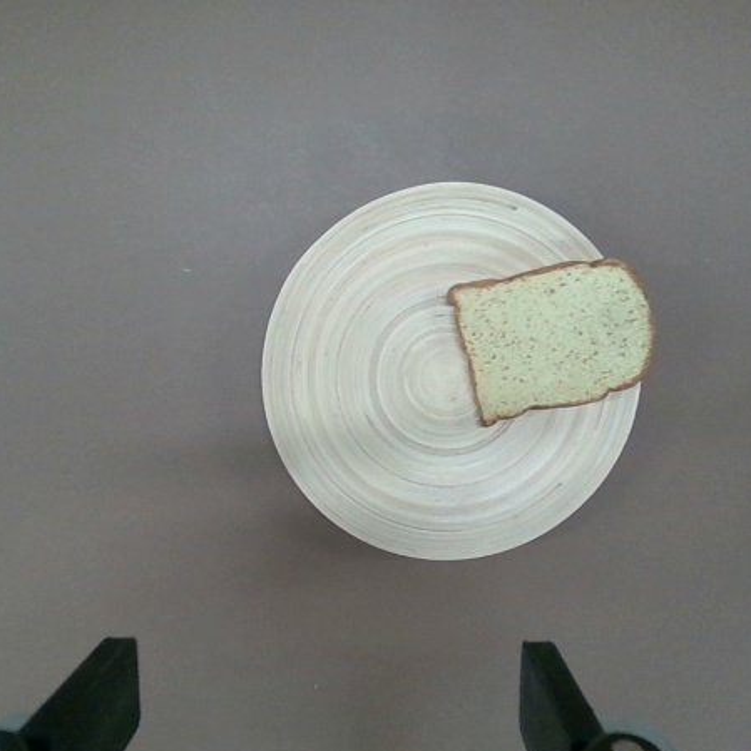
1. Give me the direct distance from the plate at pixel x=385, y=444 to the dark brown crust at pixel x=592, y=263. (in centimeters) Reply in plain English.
The estimated distance from the dark brown crust at pixel x=592, y=263 to the plate at pixel x=385, y=444 is 21.4 cm.
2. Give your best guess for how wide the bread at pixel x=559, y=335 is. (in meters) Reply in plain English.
The bread at pixel x=559, y=335 is roughly 0.137 m across.
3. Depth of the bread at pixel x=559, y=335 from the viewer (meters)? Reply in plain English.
In camera coordinates, the bread at pixel x=559, y=335 has a depth of 0.493 m.
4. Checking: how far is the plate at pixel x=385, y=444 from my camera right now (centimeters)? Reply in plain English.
Measured from the camera, the plate at pixel x=385, y=444 is 54.2 cm away.
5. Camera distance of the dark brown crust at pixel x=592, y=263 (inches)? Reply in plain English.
Looking through the camera, the dark brown crust at pixel x=592, y=263 is about 18.6 in away.
